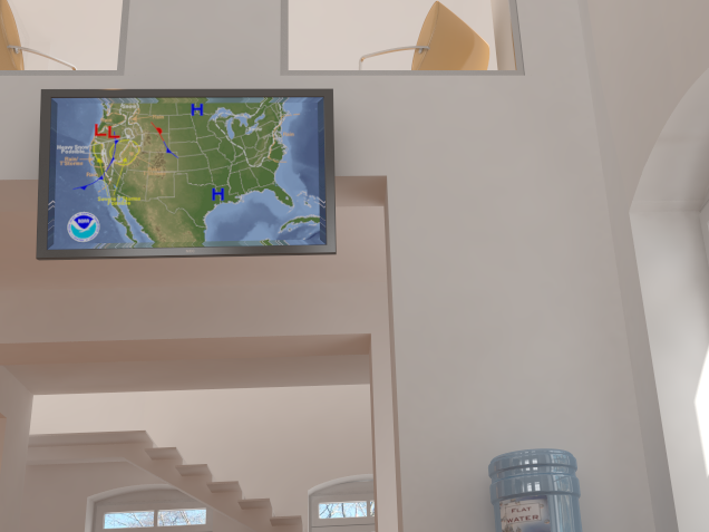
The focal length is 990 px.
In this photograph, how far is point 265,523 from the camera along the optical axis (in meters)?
9.93

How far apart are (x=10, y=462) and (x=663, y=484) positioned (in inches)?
262

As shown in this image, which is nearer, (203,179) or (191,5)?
(203,179)

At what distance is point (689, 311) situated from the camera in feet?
14.5

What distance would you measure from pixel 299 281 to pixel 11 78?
2774 mm

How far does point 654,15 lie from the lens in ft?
13.6

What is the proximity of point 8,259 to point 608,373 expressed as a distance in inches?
165

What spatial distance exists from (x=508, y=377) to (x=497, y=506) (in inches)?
28.3

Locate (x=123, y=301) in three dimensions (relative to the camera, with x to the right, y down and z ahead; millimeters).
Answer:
(-1667, 256, 7320)

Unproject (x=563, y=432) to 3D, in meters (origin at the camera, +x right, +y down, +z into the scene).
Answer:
(0.96, 0.76, 4.50)

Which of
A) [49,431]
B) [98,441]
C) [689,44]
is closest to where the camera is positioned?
[689,44]

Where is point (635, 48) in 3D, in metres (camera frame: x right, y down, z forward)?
(1.29, -1.00, 4.43)

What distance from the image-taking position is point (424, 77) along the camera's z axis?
5.23 m

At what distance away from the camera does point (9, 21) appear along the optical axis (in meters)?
5.33

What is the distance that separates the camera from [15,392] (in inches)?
365

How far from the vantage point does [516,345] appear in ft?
15.3

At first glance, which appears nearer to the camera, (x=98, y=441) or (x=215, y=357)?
(x=215, y=357)

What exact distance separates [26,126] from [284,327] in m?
2.73

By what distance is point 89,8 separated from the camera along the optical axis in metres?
5.38

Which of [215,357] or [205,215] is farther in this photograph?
[215,357]

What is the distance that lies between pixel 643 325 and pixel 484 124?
4.55ft

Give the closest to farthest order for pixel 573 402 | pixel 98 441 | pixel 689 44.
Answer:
pixel 689 44
pixel 573 402
pixel 98 441

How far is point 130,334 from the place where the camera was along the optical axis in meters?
7.23
